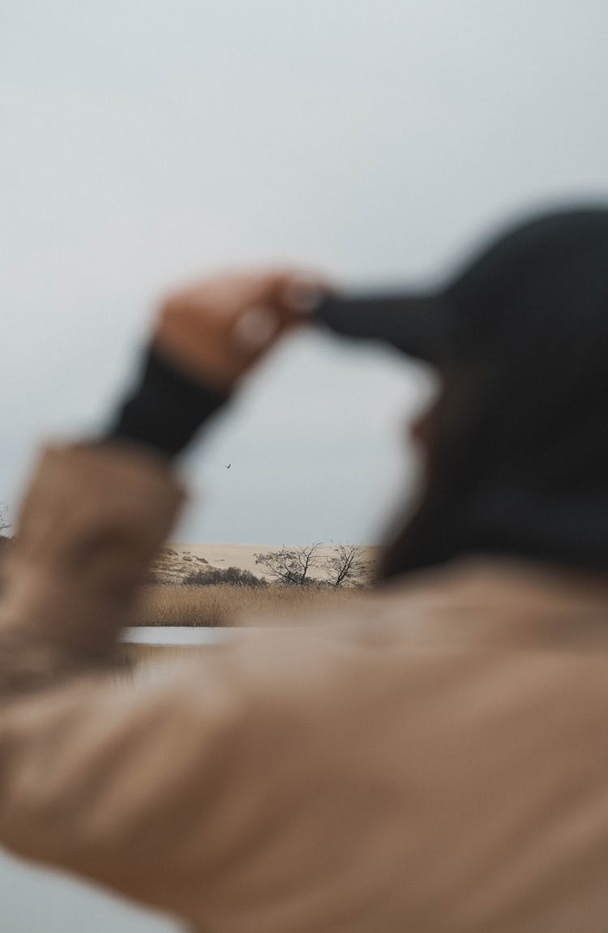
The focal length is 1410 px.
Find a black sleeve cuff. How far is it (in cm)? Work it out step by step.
Location: (164, 408)
Edge pixels: (104, 439), (208, 385)
Apparent size = √((208 − 104)² + (439 − 385)²) = 117 px
True size ≈ 8.5 cm
Depth = focal length × true size / apparent size = 1410 × 8.5 / 117 = 102.4 cm
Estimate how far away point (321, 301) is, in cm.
104.3
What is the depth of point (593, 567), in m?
0.975
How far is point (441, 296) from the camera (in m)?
1.022
